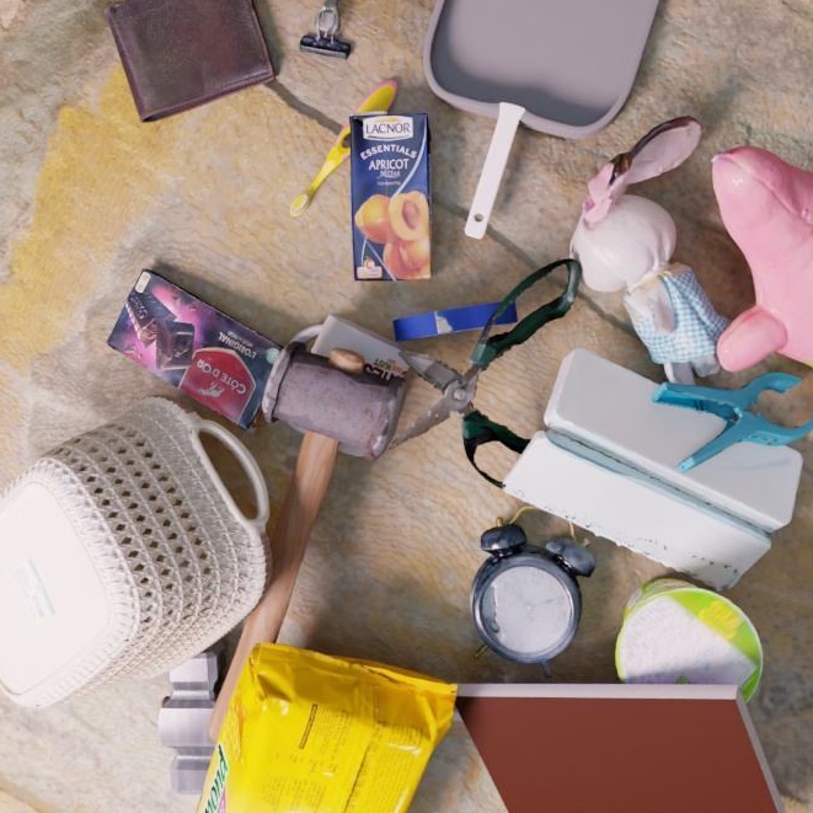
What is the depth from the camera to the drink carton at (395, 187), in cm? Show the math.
Edges: (389, 113), (392, 280)
Actual size parallel to the image plane ≈ 13.1 cm
Size in pixels = √((392 - 389)² + (280 - 113)²) = 167 px
Focal length ≈ 1130 px
Distance from the camera = focal length · actual size / size in pixels = 1130 · 13.1 / 167 = 88.6 cm
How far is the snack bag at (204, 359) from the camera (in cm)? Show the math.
Edges: (124, 305), (266, 389)
Actual size parallel to the image plane ≈ 13.4 cm
Size in pixels = √((266 - 124)² + (389 - 305)²) = 165 px
Distance from the camera = focal length · actual size / size in pixels = 1130 · 13.4 / 165 = 91.8 cm
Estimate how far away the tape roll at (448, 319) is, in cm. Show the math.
Edges: (392, 330), (516, 311)
Actual size parallel to the image plane ≈ 9.6 cm
Size in pixels = √((516 - 392)² + (330 - 311)²) = 125 px
Distance from the camera = focal length · actual size / size in pixels = 1130 · 9.6 / 125 = 86.8 cm
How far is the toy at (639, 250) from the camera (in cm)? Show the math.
Edges: (651, 129), (688, 384)
Actual size parallel to the image plane ≈ 19.4 cm
Size in pixels = √((688 - 651)² + (384 - 129)²) = 258 px
Distance from the camera = focal length · actual size / size in pixels = 1130 · 19.4 / 258 = 85.0 cm
